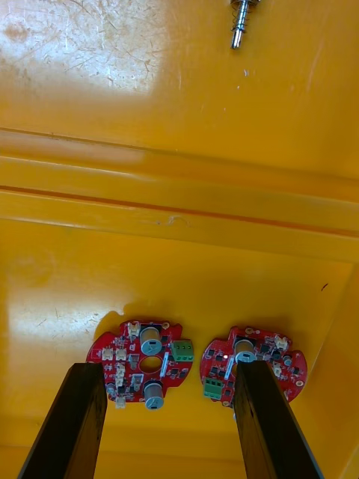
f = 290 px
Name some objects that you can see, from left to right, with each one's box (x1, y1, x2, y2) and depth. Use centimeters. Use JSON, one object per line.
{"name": "red circuit board", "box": [86, 320, 192, 403], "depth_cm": 24.0}
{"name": "red circuit board", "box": [200, 326, 307, 406], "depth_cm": 24.7}

